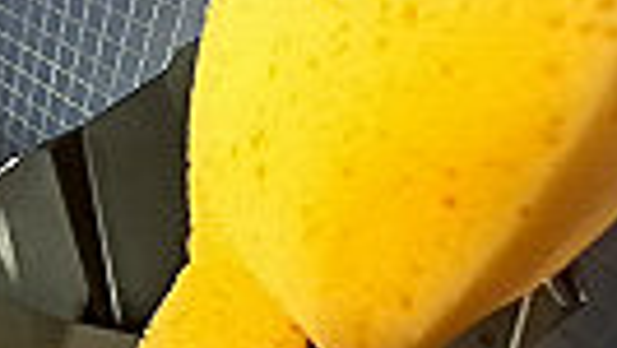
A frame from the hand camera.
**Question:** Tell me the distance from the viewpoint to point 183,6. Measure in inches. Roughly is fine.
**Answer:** 26 inches

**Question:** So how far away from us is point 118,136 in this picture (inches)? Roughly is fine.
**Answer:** 18 inches

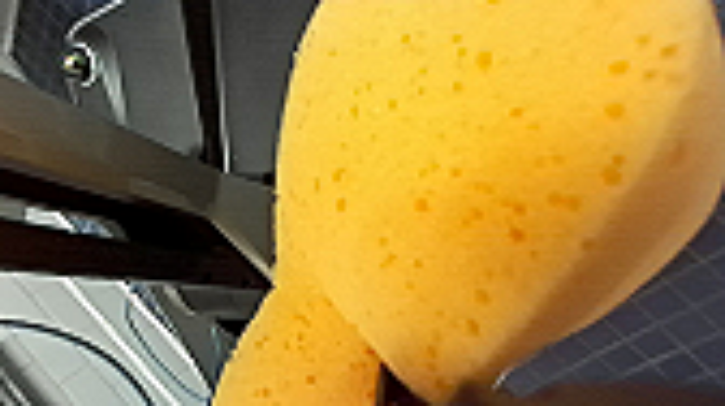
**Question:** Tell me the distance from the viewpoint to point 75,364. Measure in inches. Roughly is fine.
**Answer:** 36 inches

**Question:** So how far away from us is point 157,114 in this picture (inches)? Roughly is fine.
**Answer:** 18 inches

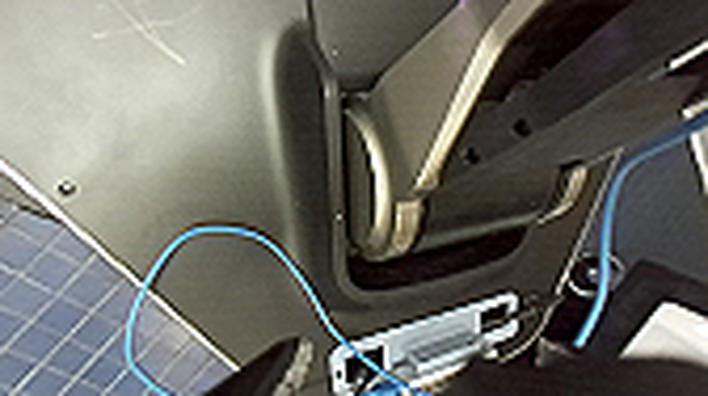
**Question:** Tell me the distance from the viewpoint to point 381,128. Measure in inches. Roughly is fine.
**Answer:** 10 inches

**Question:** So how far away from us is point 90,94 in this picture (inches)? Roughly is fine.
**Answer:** 9 inches

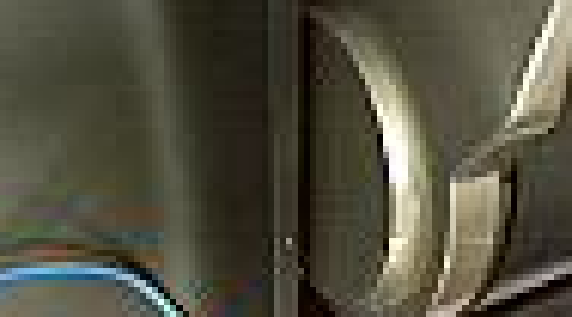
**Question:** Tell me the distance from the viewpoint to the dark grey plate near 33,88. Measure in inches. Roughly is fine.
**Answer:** 7 inches

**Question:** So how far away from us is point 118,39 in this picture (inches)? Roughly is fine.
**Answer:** 7 inches

